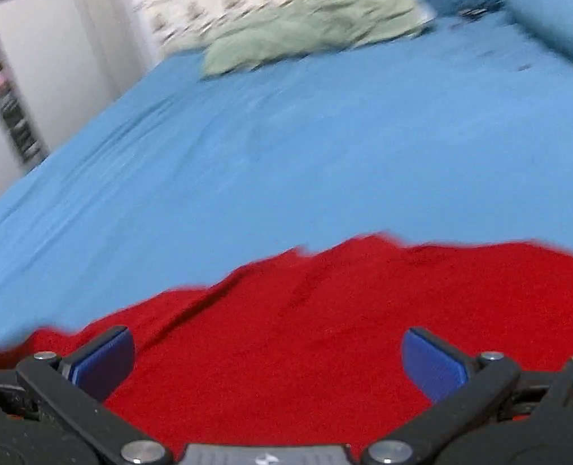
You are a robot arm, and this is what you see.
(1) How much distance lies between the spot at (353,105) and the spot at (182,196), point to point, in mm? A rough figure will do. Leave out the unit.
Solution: 308
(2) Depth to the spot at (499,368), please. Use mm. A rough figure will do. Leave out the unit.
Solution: 85
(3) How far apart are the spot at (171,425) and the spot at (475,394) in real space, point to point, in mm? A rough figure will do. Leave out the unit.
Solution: 226
